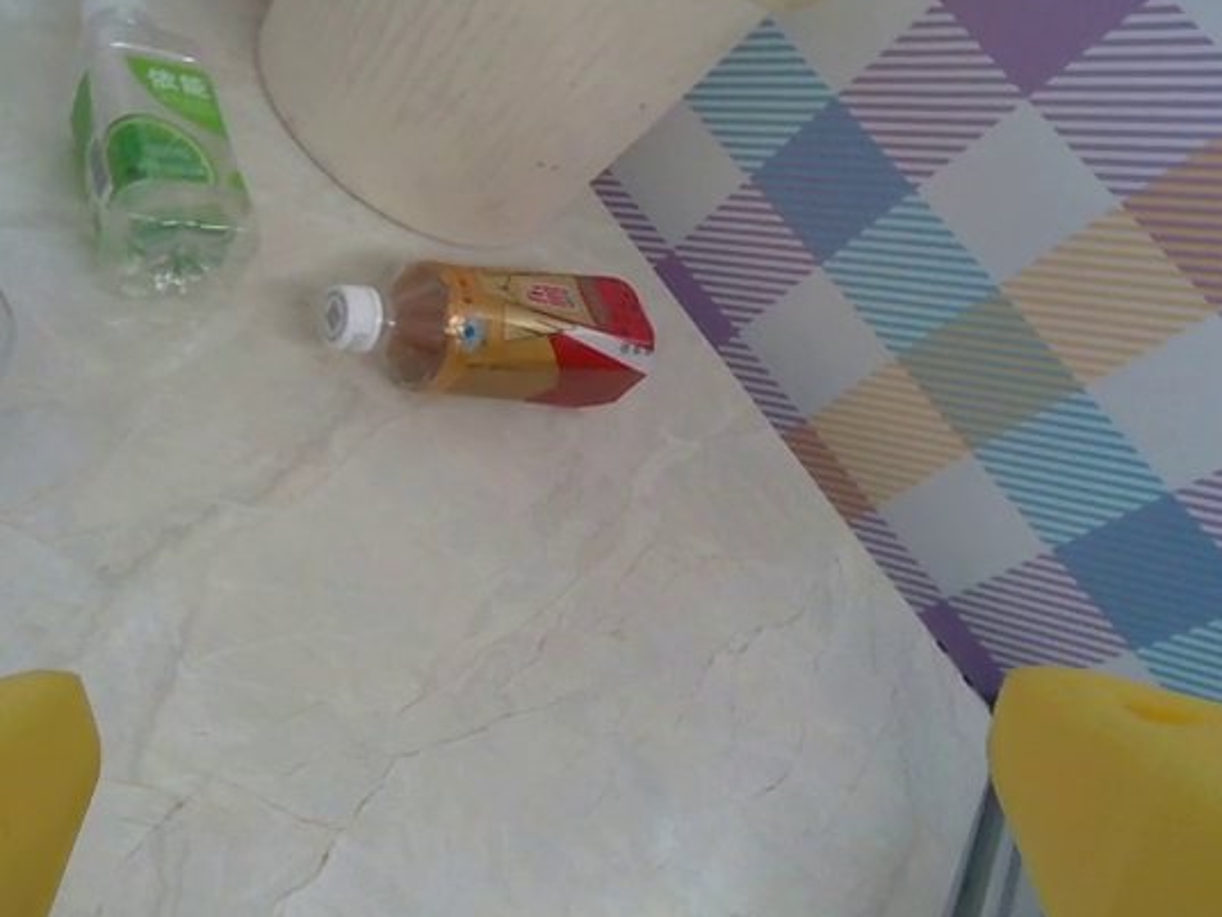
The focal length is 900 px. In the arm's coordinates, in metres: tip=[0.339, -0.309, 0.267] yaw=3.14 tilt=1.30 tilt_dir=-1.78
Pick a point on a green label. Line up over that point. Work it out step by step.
Green label: pixel (178, 85)
Spot straight below the gripper: below the picture
Error right in the picture ≈ -0.070 m
Error up in the picture ≈ 0.332 m
Picture right, in the arm's axes = (cos(yaw), sin(yaw)) = (cos(3.14), sin(3.14)) = (-1.000, 0.002)
Picture up, in the arm's axes = (-sin(yaw), cos(yaw)) = (-0.002, -1.000)
Move = error right × picture right + error up × picture up = -0.070 × (-1.000, 0.002) + 0.332 × (-0.002, -1.000) = (0.069, -0.332) m
New position = tip + move = (0.339, -0.309) + (0.069, -0.332) = (0.408, -0.641) m
Length of the move = √(0.069² + (-0.332)²) = 0.339 m
Lined up before the move (within 0.02 m)? 0.339 ≥ 0.02, so no
